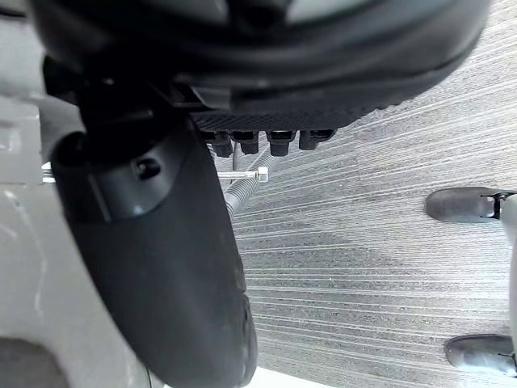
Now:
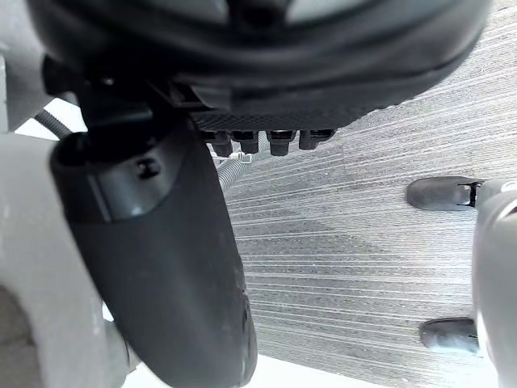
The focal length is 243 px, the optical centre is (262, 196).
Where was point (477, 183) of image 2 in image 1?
[501, 195]
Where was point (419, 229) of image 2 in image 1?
[441, 242]
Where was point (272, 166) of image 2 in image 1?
[285, 178]
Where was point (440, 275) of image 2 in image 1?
[465, 289]
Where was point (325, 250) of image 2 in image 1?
[341, 264]
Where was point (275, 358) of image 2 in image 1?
[292, 376]
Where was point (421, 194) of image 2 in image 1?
[441, 205]
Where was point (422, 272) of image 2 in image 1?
[446, 287]
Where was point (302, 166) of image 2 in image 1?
[315, 177]
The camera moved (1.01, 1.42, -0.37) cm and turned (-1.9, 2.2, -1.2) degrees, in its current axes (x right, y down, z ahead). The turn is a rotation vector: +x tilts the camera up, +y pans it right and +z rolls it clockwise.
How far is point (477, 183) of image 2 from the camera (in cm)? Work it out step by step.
In image 1: (501, 195)
Lens distortion: small
Without the rotation = (501, 195) rotated by (1.9, -2.2, 1.2) degrees = (483, 192)
Shift in y = 192 − 183 = 9 px, too small to triangulate
Depth by eye ≈ 43.3 cm
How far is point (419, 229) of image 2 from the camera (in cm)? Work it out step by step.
In image 1: (441, 242)
Lens distortion: small
Without the rotation = (441, 242) rotated by (1.9, -2.2, 1.2) degrees = (425, 236)
Shift in y = 236 − 229 = 7 px, too small to triangulate
Depth by eye ≈ 51.9 cm
